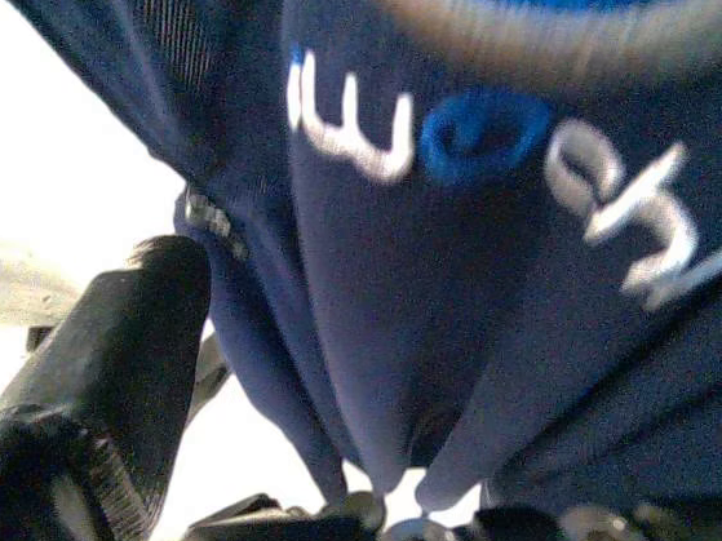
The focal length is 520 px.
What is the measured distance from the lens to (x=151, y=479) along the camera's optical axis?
6.3cm

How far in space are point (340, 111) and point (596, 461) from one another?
7.6 centimetres

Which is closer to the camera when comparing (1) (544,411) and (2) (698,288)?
(2) (698,288)

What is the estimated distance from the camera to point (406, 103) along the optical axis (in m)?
0.066

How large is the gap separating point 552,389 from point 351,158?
0.162 feet

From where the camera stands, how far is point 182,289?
3.10 inches

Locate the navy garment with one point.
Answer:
(479, 292)

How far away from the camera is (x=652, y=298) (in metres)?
0.068

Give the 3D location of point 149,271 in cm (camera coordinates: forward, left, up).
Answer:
(7.6, 3.1, 0.0)

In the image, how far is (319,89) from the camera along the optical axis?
0.067 m

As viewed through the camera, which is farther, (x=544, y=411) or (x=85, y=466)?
(x=544, y=411)

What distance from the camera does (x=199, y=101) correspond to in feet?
0.271

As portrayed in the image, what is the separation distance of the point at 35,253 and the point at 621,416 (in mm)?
336

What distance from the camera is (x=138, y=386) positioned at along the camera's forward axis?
0.063 metres

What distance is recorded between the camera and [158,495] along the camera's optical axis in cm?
6.5

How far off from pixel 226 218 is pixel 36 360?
48 millimetres

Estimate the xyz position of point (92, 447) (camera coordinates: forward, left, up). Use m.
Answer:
(0.057, 0.030, -0.020)
